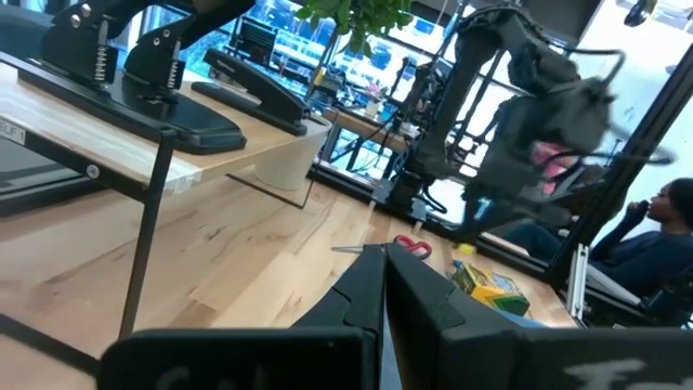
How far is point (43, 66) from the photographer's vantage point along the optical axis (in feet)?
0.856

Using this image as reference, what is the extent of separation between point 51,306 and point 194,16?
0.258 meters

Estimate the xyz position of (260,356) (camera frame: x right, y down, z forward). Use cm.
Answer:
(-0.9, 1.6, 3.6)

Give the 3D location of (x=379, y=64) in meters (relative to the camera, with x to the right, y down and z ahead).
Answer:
(0.309, -1.402, 3.664)

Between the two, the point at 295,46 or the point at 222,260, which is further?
the point at 295,46

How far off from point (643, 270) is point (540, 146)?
1.531 meters

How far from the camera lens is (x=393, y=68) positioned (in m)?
3.629

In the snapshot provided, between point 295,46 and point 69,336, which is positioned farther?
point 295,46

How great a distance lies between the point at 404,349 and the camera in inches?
3.17

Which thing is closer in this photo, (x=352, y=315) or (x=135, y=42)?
(x=352, y=315)

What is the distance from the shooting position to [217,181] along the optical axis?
23.06 inches

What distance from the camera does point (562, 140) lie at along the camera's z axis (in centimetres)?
38.2

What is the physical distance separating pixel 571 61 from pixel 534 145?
120 mm

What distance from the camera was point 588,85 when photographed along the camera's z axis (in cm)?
37.2

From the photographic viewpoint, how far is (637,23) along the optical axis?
3169mm

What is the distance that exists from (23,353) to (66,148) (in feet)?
0.483

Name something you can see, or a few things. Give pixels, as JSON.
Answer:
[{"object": "red-handled scissors", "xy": [412, 246]}]

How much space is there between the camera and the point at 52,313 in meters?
0.264
